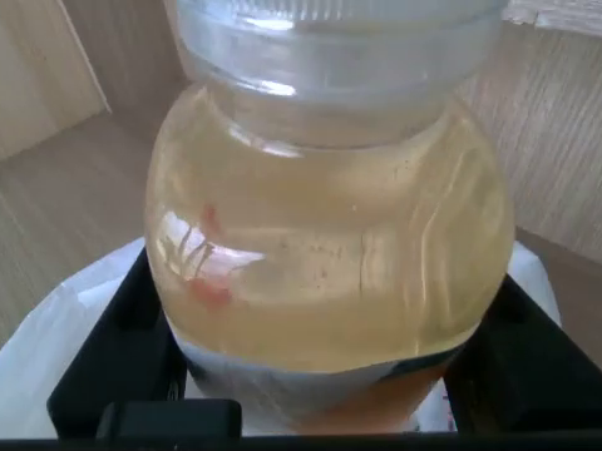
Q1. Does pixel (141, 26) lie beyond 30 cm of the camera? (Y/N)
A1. Y.

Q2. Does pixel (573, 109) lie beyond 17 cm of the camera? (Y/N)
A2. Y.

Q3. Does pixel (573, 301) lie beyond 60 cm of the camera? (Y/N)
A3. N.

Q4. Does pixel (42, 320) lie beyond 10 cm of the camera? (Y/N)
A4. Y.

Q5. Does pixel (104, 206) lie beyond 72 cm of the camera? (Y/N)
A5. N.

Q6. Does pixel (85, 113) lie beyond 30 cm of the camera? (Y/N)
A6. Y.

